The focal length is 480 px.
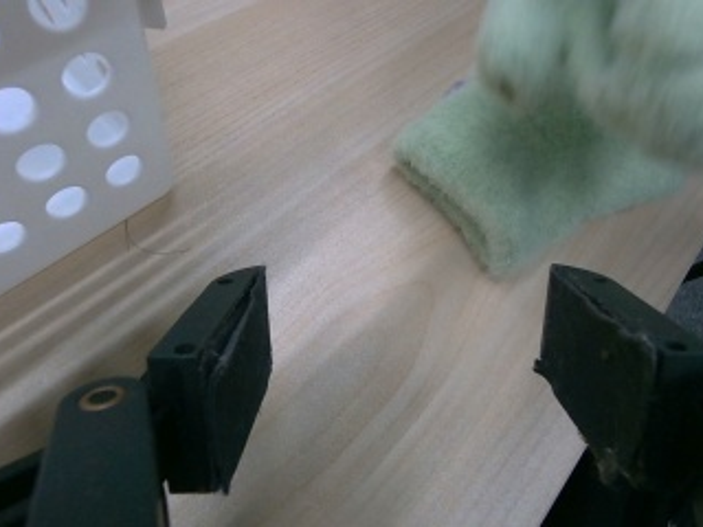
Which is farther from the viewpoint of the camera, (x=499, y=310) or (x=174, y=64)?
(x=174, y=64)

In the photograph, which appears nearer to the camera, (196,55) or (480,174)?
(480,174)

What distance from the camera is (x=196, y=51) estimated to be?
0.172 meters

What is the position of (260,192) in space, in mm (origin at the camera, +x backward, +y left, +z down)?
(-148, 28, -22)

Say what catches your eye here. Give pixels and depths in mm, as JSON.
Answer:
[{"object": "cloth", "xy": [532, 187], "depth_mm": 143}]

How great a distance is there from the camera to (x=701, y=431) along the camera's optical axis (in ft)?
0.204

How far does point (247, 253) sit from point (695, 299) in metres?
1.165

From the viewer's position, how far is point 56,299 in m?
0.123

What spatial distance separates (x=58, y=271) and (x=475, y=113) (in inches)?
5.07

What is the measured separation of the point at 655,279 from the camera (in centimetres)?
15.8

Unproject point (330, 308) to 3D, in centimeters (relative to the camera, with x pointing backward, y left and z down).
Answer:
(-13.4, 0.6, 1.3)

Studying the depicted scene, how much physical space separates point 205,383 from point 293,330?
0.066 m

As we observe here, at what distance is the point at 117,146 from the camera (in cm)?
11.1

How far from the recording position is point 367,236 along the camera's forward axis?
14.7cm

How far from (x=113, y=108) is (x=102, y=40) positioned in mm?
17

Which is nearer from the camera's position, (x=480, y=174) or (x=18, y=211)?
(x=18, y=211)

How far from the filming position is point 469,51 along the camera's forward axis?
199 millimetres

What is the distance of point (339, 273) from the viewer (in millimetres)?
140
